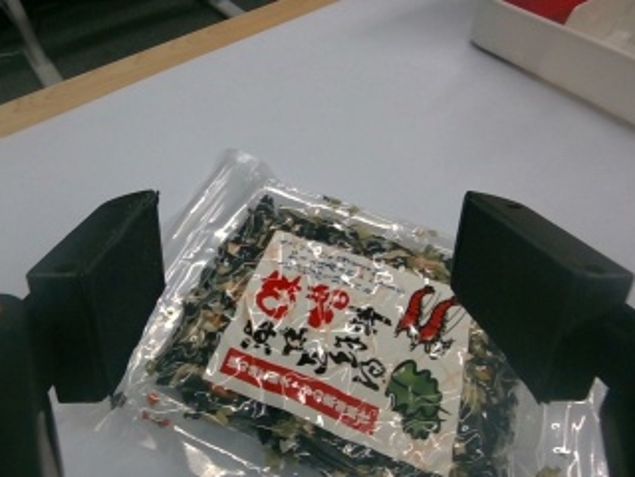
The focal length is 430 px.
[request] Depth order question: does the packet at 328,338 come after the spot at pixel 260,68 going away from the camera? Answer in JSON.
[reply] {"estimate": false}
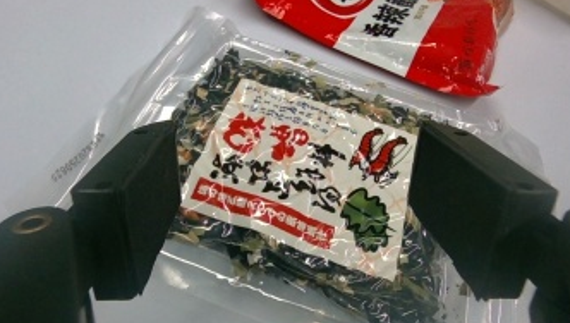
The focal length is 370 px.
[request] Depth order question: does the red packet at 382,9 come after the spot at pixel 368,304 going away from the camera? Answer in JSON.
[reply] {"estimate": true}
